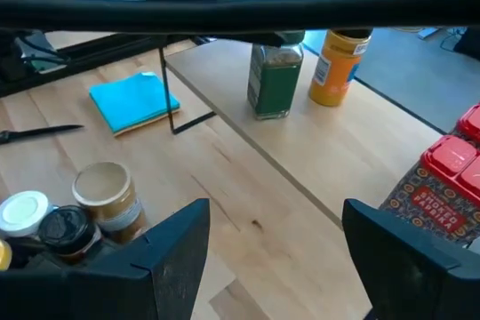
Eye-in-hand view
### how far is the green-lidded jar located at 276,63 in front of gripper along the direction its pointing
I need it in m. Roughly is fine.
0.20 m

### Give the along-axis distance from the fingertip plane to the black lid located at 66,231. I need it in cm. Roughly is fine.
14 cm

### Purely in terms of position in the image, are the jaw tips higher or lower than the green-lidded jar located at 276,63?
lower

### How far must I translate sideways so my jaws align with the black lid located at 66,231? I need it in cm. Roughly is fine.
left 19 cm

